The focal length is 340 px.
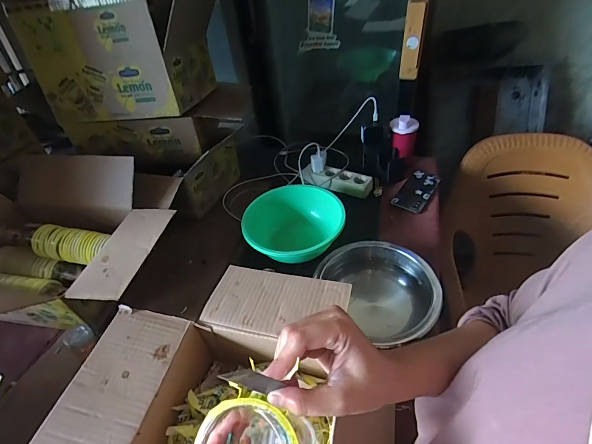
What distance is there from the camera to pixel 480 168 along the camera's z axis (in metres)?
1.095

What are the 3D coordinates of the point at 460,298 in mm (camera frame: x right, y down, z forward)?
(466, 216, 950)

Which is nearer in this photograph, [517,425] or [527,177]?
[517,425]

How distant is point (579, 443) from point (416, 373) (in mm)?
111

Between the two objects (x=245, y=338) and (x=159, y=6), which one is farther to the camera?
(x=159, y=6)

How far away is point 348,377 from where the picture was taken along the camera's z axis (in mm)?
244

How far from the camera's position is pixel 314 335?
9.50 inches

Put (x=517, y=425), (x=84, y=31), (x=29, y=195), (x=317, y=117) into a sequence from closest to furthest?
(x=517, y=425), (x=84, y=31), (x=29, y=195), (x=317, y=117)

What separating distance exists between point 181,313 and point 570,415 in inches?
25.91

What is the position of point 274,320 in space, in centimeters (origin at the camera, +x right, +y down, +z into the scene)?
(-3.3, 15.4, 52.5)

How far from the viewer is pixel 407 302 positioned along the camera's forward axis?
65.3 cm

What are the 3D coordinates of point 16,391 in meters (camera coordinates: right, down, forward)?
(-0.512, 0.310, 0.617)

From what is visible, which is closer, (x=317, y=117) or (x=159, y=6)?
(x=159, y=6)

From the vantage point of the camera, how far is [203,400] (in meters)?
0.508

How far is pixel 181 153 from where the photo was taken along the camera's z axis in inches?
34.23

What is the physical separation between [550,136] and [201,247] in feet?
3.645

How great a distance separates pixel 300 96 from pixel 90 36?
82.7cm

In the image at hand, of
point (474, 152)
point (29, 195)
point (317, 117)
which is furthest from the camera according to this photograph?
point (317, 117)

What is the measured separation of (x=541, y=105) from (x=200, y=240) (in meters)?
1.576

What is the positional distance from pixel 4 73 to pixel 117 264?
0.608 meters

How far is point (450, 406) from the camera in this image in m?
0.281

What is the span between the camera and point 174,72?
2.384ft

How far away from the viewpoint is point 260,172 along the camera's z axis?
1.032m
